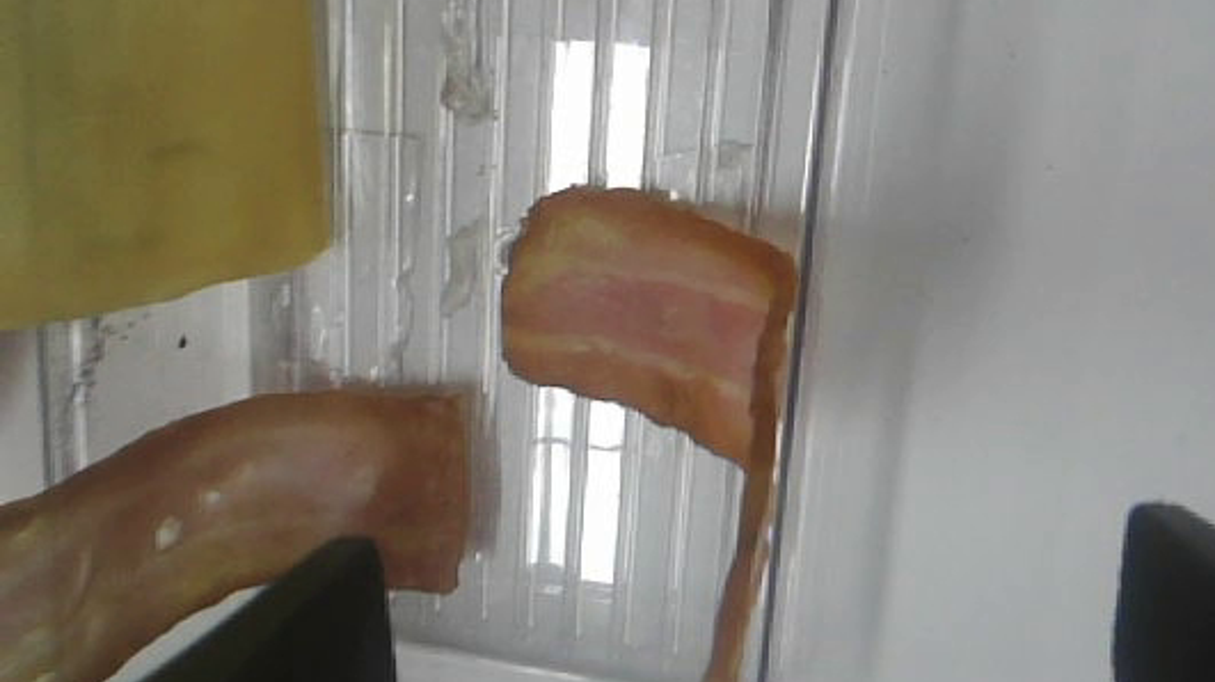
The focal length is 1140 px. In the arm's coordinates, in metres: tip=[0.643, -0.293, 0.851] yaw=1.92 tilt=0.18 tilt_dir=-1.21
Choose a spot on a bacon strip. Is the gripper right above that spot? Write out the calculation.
Bacon strip: pixel (225, 495)
Going straight down, the gripper lands at: (822, 266)
Offset right in the picture ≈ -0.118 m
Offset up in the picture ≈ -0.049 m
Picture right, in the arm's axes = (cos(yaw), sin(yaw)) = (cos(1.92), sin(1.92)) = (-0.342, 0.940)
Picture up, in the arm's axes = (-sin(yaw), cos(yaw)) = (-0.940, -0.342)
Move = offset right · picture right + offset up · picture up = -0.118 · (-0.342, 0.940) + (-0.049) · (-0.940, -0.342) = (0.086, -0.094) m
New position = tip + move = (0.643, -0.293) + (0.086, -0.094) = (0.729, -0.387) m
Distance to move = √(0.086² + (-0.094)²) = 0.127 m
Lined up (within 0.02 m)? 0.127 ≥ 0.02, so no
